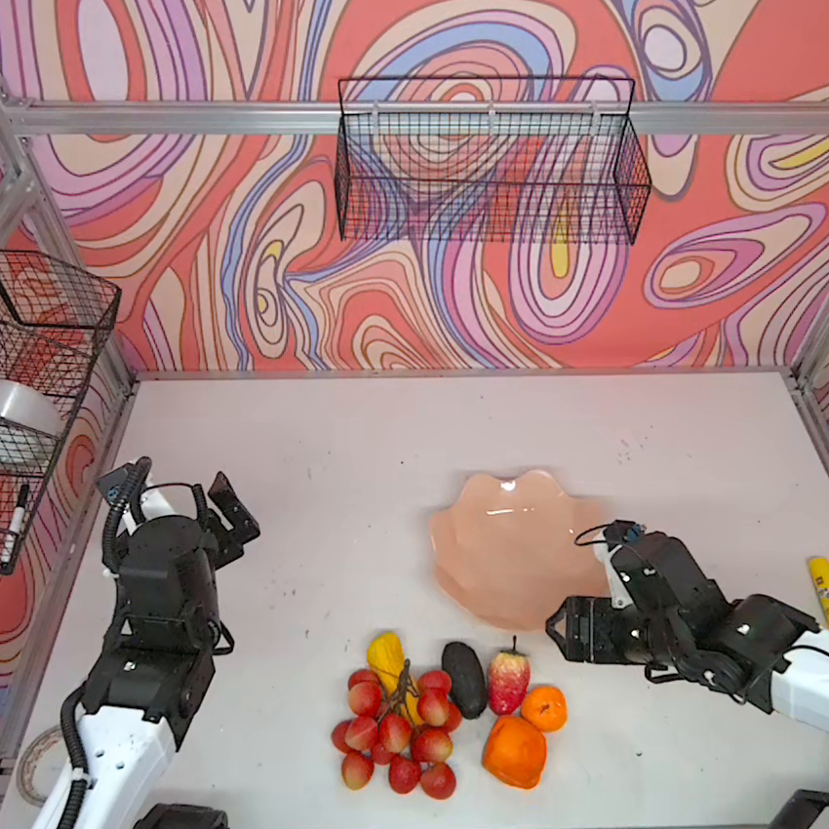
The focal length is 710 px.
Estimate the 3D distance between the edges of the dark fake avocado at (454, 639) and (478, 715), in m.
0.090
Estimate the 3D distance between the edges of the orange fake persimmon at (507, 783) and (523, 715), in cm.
7.2
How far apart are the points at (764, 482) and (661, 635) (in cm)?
55.1
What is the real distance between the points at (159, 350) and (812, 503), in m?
1.089
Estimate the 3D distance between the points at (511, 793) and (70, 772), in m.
0.480
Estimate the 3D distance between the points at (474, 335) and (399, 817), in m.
0.751
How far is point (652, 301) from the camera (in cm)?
118.3
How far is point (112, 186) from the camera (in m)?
1.006
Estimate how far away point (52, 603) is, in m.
1.009
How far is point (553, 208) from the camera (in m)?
1.055
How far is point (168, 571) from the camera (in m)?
0.562
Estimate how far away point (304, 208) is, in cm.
104.6
